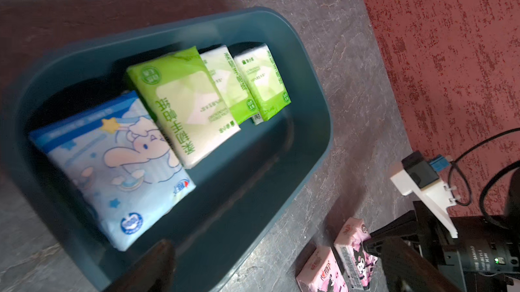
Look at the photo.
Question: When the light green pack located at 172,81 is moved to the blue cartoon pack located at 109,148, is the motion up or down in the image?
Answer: Down.

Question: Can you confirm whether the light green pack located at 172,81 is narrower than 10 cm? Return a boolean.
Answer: True

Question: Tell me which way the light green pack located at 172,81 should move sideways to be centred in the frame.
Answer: Right.

